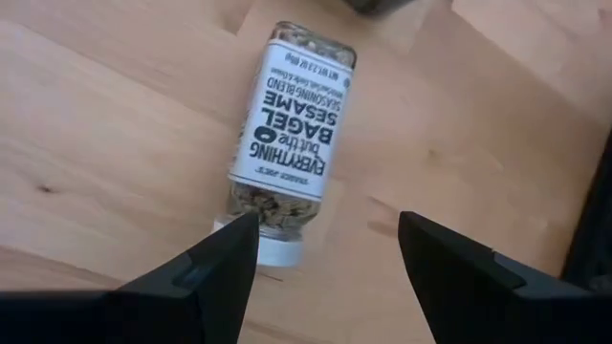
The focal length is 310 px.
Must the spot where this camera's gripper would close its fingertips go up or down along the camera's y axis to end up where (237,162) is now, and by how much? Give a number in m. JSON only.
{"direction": "up", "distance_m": 0.023}

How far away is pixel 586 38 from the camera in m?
0.253

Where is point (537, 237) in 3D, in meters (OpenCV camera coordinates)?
(0.187, 0.051, 0.245)

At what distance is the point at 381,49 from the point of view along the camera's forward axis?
0.195m

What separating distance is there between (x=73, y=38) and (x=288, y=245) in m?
0.141

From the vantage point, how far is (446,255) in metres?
0.081

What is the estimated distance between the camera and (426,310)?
0.094 meters

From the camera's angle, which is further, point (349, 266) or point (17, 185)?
point (349, 266)

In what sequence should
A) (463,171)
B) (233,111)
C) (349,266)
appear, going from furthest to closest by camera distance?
(463,171)
(349,266)
(233,111)

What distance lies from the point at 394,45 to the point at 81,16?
0.172 metres

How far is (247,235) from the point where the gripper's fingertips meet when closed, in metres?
0.036

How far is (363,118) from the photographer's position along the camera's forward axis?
0.194 metres

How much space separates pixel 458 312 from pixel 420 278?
0.021 metres

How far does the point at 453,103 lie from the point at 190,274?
8.27 inches

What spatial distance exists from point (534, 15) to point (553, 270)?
8.01 inches

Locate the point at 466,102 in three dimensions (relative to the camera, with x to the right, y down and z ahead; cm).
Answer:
(11.5, -5.0, 21.8)

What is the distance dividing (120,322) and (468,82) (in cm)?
24.2

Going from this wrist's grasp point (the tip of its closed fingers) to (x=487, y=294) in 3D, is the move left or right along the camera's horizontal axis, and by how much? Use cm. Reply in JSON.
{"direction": "right", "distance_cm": 2.9}

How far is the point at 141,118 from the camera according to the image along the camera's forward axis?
0.156 m

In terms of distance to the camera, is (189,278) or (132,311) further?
(189,278)

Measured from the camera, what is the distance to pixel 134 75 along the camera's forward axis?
154mm

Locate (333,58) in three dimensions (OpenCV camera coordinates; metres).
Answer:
(0.013, -0.052, 0.141)

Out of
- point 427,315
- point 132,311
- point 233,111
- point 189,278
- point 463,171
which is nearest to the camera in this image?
point 132,311

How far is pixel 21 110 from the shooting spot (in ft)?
0.461

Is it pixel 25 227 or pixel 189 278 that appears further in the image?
pixel 25 227

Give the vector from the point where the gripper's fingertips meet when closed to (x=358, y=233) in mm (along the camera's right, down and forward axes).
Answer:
(24, 20, 87)

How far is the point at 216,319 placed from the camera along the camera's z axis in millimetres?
65
